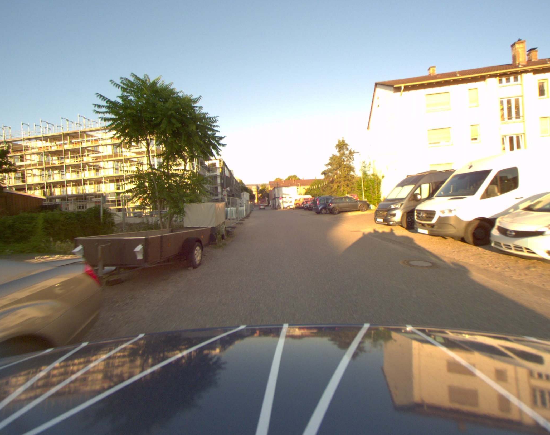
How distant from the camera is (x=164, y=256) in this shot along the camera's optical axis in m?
4.90

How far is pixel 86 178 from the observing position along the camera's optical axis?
103ft

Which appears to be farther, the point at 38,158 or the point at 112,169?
the point at 38,158

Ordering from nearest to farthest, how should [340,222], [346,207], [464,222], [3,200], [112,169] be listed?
[464,222] < [3,200] < [340,222] < [346,207] < [112,169]

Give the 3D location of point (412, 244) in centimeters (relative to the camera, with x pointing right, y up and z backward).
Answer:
(476, -91, -805)

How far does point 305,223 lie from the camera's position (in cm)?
1659

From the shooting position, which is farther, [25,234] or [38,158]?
[38,158]

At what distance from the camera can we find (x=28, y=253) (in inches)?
233

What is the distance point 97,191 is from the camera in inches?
1314

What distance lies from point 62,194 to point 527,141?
5298cm

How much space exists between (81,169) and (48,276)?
121 ft

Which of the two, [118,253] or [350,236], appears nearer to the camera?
[118,253]

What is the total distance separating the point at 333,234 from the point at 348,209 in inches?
453

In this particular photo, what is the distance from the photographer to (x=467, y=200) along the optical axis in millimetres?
6485

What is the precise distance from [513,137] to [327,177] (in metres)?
62.2

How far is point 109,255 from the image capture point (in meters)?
4.31

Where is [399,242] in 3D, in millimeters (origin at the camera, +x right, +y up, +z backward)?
(4534, -905, -8486)

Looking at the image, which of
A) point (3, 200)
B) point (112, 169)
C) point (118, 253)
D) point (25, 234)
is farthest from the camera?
point (112, 169)

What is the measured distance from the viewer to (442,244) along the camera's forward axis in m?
7.60

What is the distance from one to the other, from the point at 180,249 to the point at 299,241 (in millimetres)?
5284

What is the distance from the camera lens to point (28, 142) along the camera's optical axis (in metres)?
35.7

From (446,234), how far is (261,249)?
18.7 ft

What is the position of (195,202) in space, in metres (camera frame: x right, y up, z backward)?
(-3.05, 0.58, -9.45)
